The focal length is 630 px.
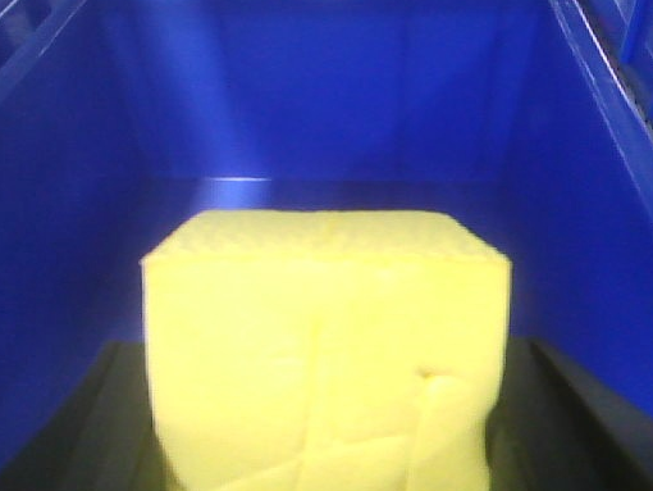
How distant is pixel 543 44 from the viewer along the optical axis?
442mm

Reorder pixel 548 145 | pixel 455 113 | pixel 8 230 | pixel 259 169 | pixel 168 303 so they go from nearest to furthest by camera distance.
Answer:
pixel 168 303, pixel 8 230, pixel 548 145, pixel 455 113, pixel 259 169

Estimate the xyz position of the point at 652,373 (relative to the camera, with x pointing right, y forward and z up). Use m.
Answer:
(0.134, 0.267, -0.053)

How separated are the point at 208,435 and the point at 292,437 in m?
0.012

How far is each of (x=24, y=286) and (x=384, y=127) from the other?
299 millimetres

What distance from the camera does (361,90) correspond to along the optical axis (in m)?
0.510

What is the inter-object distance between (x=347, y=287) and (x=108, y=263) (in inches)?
17.14

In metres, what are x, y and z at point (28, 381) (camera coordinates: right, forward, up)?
(-0.178, 0.385, -0.081)

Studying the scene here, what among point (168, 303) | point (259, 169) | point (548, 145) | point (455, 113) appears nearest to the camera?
point (168, 303)

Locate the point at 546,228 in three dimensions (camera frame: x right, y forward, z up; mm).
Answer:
(145, 421, 11)

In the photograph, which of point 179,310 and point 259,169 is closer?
point 179,310

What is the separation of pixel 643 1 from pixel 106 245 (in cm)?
52.1

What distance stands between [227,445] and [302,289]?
0.024 meters

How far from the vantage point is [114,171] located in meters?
0.501

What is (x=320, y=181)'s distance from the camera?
0.563 meters

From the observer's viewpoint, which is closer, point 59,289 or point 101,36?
point 59,289

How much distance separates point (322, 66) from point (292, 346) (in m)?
0.441

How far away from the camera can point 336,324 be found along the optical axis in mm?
88

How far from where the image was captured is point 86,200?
45.5 cm

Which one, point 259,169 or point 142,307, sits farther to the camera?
point 259,169

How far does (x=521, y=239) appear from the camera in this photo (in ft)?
1.558

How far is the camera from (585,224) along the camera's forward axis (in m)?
0.349

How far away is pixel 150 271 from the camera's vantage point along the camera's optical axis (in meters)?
0.086
